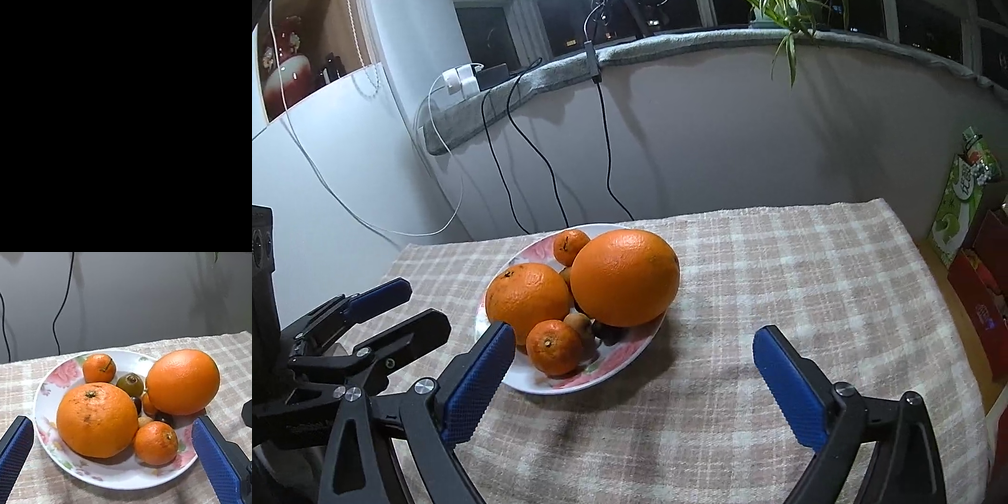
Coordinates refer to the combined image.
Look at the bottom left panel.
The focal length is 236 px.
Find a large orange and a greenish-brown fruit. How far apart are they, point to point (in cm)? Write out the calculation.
Large orange: at (181, 381), depth ≈ 20.5 cm
Greenish-brown fruit: at (130, 384), depth ≈ 25.7 cm
Gap in the image plane ≈ 4.4 cm
Depth gap = 25.7 − 20.5 = 5.2 cm
Total distance = √(gap in the image plane² + depth gap²) = √(4.4² + 5.2²) = 6.8 cm
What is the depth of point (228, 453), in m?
0.08
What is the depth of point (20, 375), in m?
0.29
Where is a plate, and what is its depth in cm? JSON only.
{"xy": [45, 396], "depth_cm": 23.2}
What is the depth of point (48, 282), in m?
0.44
